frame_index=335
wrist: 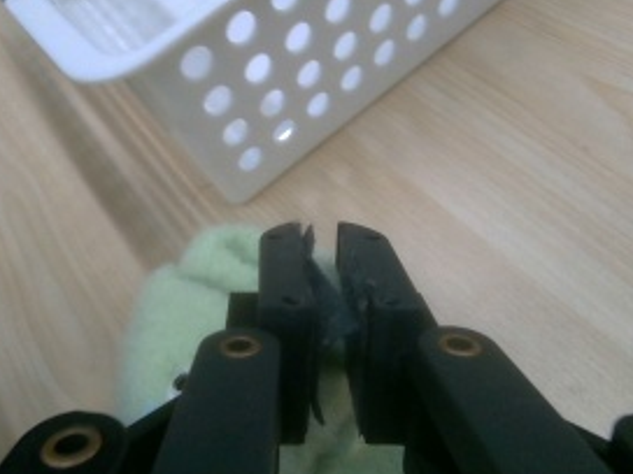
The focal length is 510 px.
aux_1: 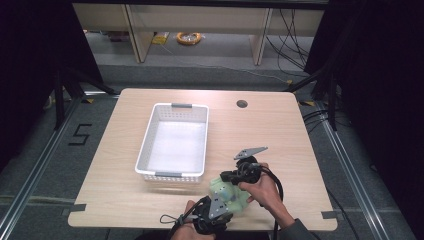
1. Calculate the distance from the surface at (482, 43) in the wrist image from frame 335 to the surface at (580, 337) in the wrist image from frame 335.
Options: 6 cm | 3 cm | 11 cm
11 cm
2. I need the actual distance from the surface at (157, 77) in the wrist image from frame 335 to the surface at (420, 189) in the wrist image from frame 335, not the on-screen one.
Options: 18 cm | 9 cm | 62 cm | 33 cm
9 cm
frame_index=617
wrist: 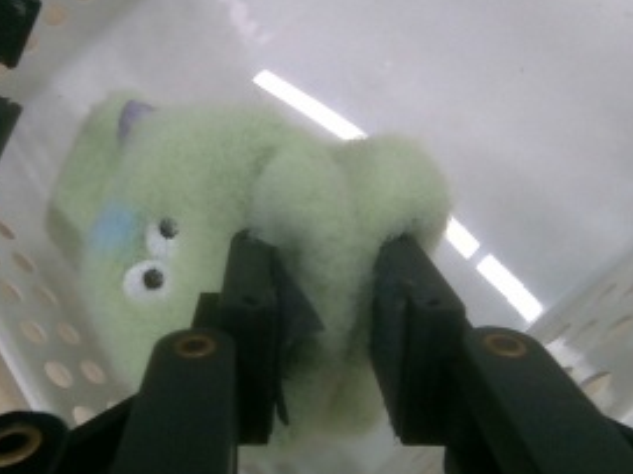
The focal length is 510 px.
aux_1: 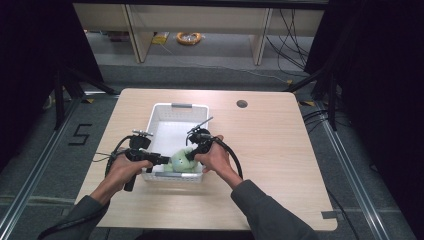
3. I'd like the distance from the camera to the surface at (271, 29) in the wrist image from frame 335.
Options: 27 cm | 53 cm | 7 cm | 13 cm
13 cm
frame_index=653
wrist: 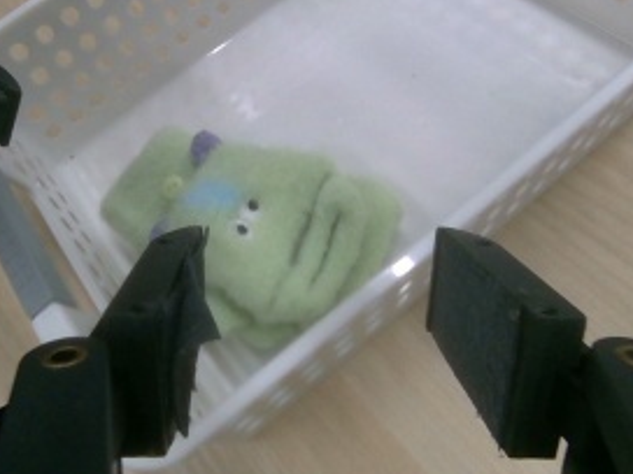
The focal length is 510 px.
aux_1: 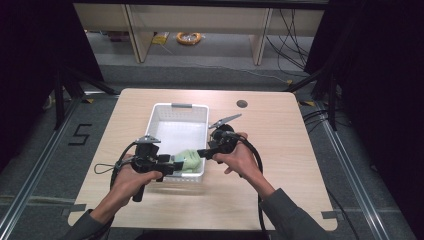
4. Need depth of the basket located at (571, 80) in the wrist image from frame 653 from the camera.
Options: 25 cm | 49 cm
25 cm
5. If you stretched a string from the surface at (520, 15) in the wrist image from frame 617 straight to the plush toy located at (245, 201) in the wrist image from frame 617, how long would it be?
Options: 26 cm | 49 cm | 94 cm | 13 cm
13 cm
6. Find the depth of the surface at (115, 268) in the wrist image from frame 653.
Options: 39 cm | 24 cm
24 cm
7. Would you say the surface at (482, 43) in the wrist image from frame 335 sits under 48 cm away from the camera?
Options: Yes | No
Yes
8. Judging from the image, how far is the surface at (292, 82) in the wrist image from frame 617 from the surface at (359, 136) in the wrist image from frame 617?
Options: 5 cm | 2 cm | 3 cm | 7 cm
3 cm
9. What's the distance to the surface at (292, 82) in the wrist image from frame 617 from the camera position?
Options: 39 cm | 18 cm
18 cm
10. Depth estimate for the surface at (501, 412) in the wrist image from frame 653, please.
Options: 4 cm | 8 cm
8 cm
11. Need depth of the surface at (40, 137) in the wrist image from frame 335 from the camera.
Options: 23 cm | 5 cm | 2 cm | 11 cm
23 cm
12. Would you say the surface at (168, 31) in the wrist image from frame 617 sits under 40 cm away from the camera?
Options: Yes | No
Yes
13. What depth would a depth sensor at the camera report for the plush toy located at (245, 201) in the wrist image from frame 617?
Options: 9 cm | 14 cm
9 cm
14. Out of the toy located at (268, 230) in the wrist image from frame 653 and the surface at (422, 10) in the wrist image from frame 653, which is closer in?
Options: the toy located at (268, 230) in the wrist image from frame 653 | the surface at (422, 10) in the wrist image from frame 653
the toy located at (268, 230) in the wrist image from frame 653
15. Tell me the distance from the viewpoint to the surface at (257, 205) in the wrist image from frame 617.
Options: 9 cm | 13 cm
9 cm
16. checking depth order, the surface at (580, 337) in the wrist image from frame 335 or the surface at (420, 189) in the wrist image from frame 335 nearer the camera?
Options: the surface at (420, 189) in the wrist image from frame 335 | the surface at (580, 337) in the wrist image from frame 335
the surface at (580, 337) in the wrist image from frame 335
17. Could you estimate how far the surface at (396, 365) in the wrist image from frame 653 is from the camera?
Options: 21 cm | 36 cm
21 cm
